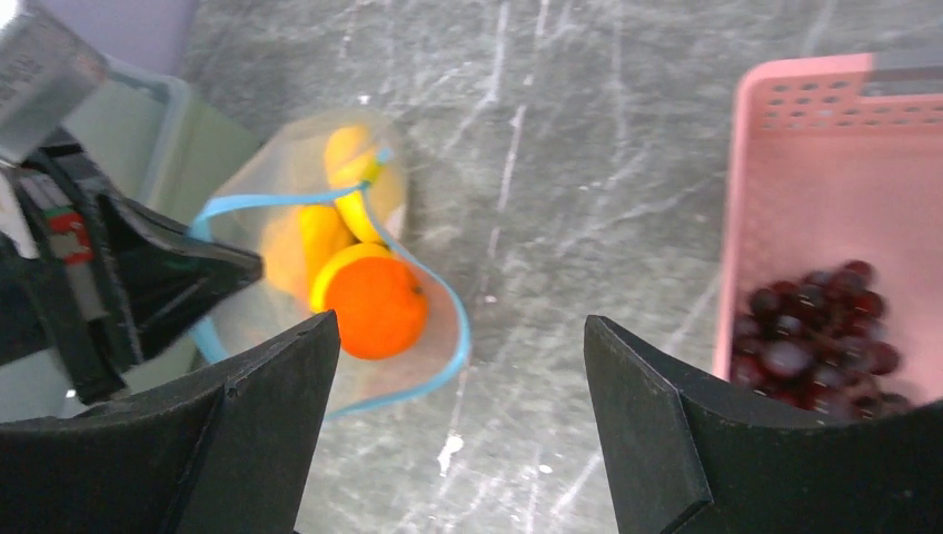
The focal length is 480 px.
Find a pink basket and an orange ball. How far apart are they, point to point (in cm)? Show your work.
Pink basket: pixel (836, 150), depth ≈ 33.2 cm
Orange ball: pixel (375, 297), depth ≈ 33.8 cm
Difference in the image plane ≈ 33.8 cm
Depth difference = 33.8 - 33.2 = 0.6 cm
Distance = sqrt(difference in the image plane^2 + depth difference^2) = sqrt(33.8^2 + 0.6^2) = 33.8 cm
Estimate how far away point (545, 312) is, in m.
0.396
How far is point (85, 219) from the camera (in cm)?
16.1
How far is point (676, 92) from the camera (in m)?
0.384
